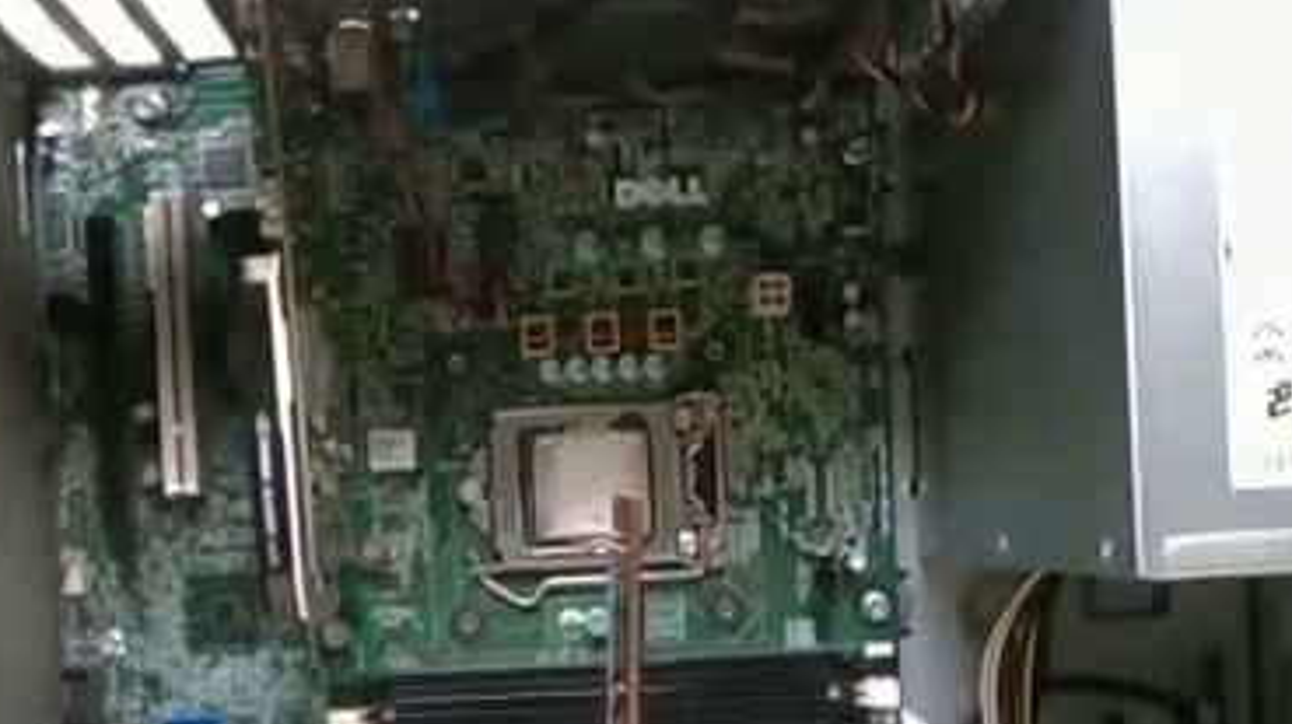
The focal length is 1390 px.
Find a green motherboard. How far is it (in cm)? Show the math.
Position in the image: (565, 313)
Opposite edges: (62, 495), (887, 458)
Apparent span = sqrt((887 - 62)^2 + (495 - 458)^2) = 826 px
True span: about 24.1 cm
Depth = focal length * true span / apparent span = 1390 * 24.1 / 826 = 40.6 cm
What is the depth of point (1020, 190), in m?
0.31
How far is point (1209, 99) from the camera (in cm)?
25.7
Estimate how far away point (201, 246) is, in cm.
39.8
